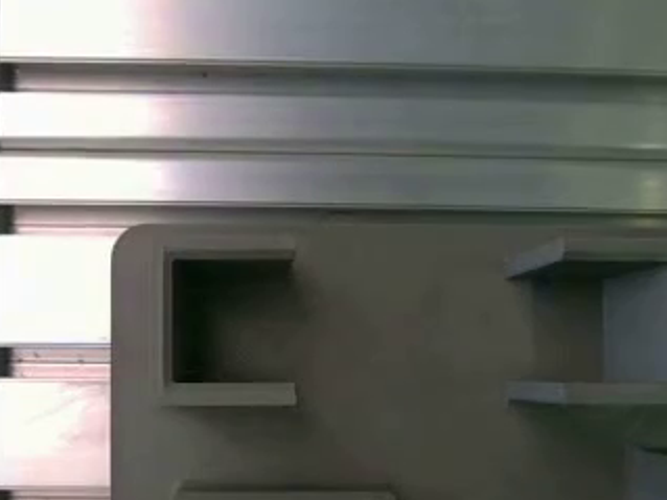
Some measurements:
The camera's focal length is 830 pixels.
From this vantage point, how far off is pixel (456, 38) (inches)?
9.8
i need the depth for pixel (193, 26)
(Unit: inches)
9.4
what is distance of pixel (463, 333) to the camera
(Unit: inches)
9.1
Estimate depth: pixel (350, 231). (Unit: inches)
9.1
Looking at this photo, what's the depth of pixel (488, 421) (inches)?
9.0
